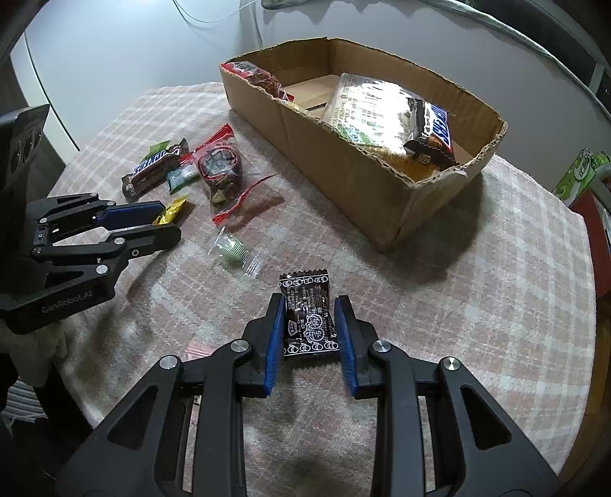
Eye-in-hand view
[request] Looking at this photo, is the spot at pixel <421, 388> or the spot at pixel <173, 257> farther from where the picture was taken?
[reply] The spot at pixel <173, 257>
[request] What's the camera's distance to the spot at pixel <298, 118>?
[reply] Approx. 4.9 in
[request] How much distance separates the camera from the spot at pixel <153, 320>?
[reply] Approx. 4.9 in
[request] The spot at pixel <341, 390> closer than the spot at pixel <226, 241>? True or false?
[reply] True
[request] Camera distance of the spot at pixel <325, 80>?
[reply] Approx. 10.5 in
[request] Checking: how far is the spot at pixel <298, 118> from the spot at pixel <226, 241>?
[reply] Approx. 3.4 in
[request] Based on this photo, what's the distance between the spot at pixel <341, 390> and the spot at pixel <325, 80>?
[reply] Approx. 13.3 in
